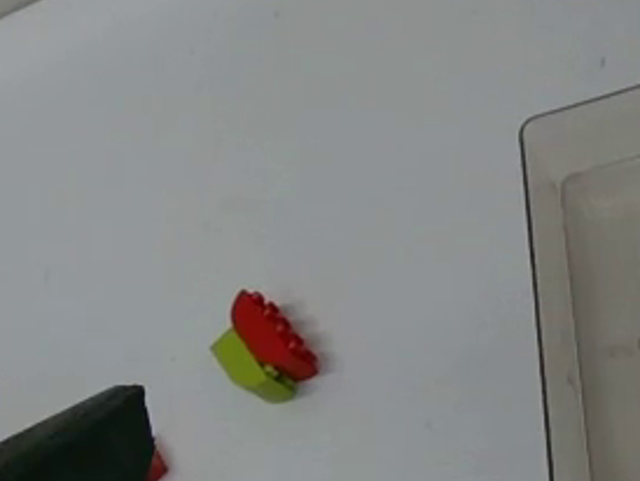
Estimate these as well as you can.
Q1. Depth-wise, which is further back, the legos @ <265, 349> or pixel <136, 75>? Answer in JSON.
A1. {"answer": "pixel <136, 75>"}

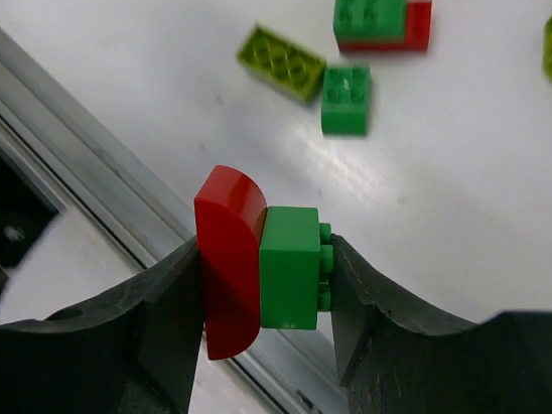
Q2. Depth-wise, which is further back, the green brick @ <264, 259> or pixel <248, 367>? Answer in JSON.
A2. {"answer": "pixel <248, 367>"}

